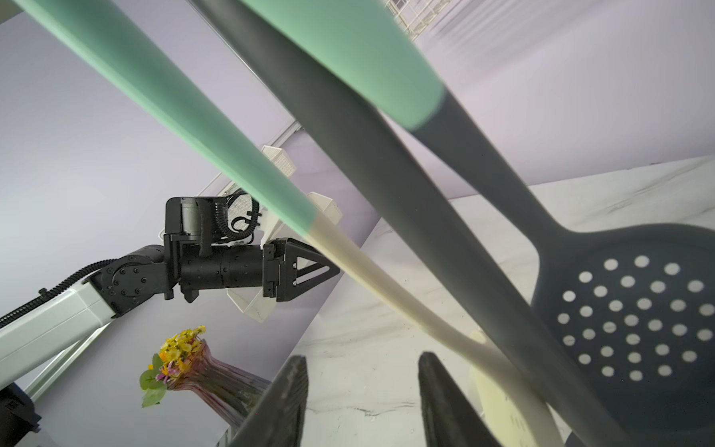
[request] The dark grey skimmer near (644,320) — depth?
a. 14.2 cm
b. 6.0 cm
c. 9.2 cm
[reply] a
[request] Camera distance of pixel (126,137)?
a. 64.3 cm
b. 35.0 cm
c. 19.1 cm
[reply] a
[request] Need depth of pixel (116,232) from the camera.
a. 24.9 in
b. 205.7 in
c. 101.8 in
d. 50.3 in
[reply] a
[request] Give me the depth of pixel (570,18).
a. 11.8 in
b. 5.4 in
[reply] a
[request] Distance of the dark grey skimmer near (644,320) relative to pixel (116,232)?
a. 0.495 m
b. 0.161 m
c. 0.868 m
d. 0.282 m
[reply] c
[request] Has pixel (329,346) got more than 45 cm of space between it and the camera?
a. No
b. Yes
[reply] b
